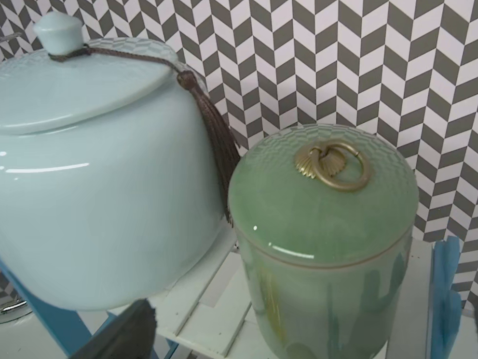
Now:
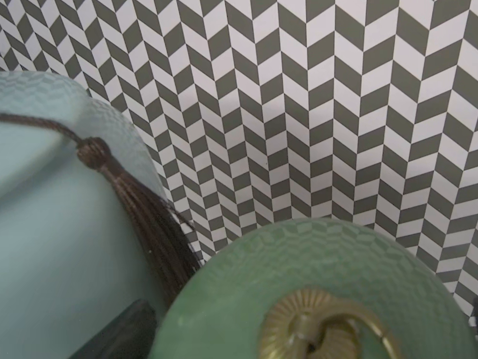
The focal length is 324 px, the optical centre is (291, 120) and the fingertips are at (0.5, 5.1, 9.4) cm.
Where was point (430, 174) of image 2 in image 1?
[417, 143]
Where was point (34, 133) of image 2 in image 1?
[155, 65]
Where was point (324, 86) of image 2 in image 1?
[329, 68]
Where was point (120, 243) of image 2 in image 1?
[199, 137]
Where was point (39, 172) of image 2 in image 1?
[158, 88]
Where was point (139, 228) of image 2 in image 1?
[209, 130]
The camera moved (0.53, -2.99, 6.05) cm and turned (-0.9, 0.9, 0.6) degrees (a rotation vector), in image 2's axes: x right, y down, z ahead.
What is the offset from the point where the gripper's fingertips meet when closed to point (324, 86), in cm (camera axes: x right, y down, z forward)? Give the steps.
In image 1: (329, 68)
Lens distortion: small, but non-square pixels can throw off triangulation
Depth ≈ 28.1 cm
Right of the camera ≈ 2.9 cm
Down from the camera ≈ -2.7 cm
From the fingertips = (right, down, depth) − fingertips = (2.9, -2.7, 28.1) − (0.5, 5.1, 9.4) = (2.4, -7.8, 18.7) cm
Is that point where the fingertips would close? no
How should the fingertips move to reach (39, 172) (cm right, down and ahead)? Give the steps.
In image 1: (158, 88)
Lens distortion: small
Corrected for the turn = (158, 88) rotated by (0.9, -0.9, -0.6) degrees = (151, 84)
Disparity in x = 151 − 39 = 112 px
Pixels from centre = 151 − 291 = -140 px
Depth = (focal length × move right − pixels from centre × move ahead) / disparity = (324 × 0.53 − (-140) × 6.05) / 112 = (171.72 − (-847)) / 112 = 1018.72 / 112 = 9.1 cm
Right of the camera = (x − centre x) × depth / focal length = (39 − 291) × 9.1 / 324 = -7.1 cm
Down from the camera = (y − centre y) × depth / focal length = (172 − 120) × 9.1 / 324 = 1.5 cm
From the fingertips = (right, down, depth) − fingertips = (-7.1, 1.5, 9.1) − (0.5, 5.1, 9.4) = (-7.6, -3.6, -0.3) cm
Is that point where the fingertips would close? no
